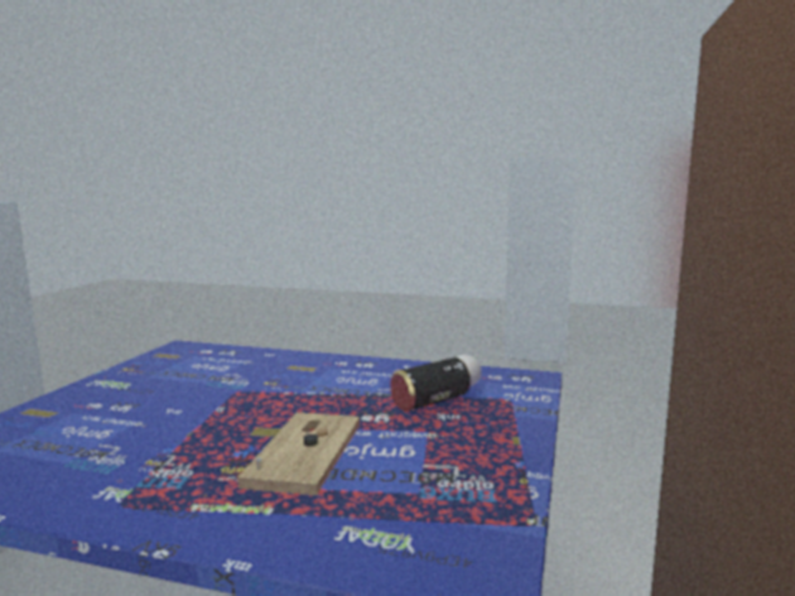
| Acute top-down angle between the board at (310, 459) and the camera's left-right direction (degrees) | 79 |
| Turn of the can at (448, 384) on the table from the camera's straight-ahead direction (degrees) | 56 |
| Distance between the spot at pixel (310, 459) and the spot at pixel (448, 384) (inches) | 10.8 |
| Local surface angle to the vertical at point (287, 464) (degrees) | 90 |
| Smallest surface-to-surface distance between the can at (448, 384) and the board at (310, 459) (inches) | 3.1 |
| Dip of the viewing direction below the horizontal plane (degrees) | 12 |
